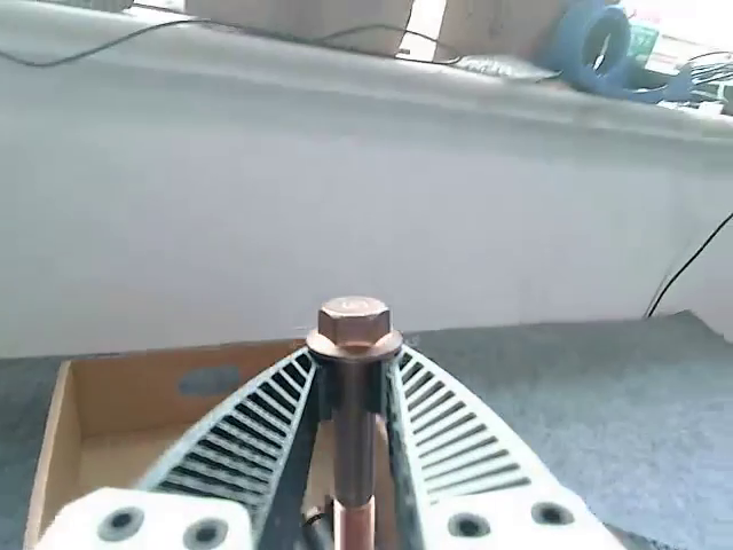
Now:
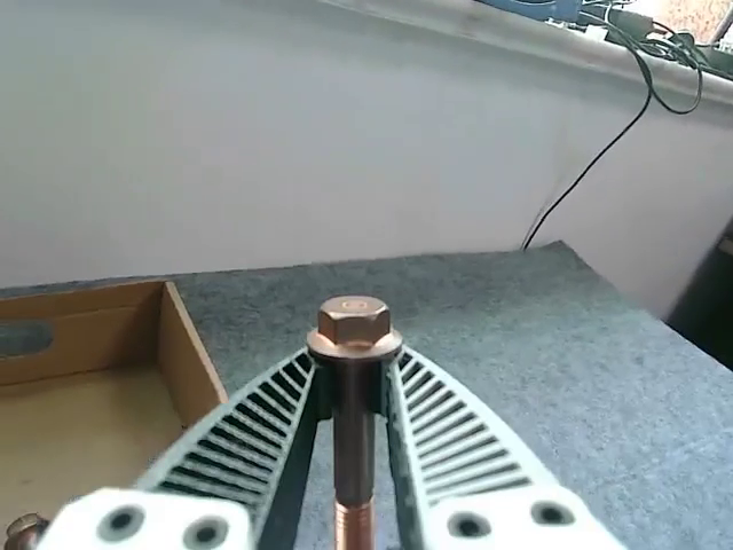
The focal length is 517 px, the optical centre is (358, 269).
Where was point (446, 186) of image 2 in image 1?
[564, 255]
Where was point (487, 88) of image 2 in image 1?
[602, 166]
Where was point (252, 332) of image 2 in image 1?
hidden
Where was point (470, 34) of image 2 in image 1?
[584, 122]
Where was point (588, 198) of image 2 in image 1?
[714, 267]
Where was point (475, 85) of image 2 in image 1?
[591, 164]
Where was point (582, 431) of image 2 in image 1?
[717, 497]
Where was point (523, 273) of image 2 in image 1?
[648, 341]
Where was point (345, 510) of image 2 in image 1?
moved
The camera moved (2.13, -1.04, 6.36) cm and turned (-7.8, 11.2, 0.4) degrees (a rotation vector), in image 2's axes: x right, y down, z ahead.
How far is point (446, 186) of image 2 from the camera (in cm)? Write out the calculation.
In image 1: (564, 255)
Lens distortion: small
Corrected for the turn = (564, 255) rotated by (7.8, -11.2, -0.4) degrees = (455, 185)
Parallax in x = 455 - 446 = 9 px, too small to triangulate
Depth by eye ≈ 57.5 cm
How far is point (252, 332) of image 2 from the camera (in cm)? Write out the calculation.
In image 1: hidden, so can't triangulate
Depth by eye ≈ 40.2 cm
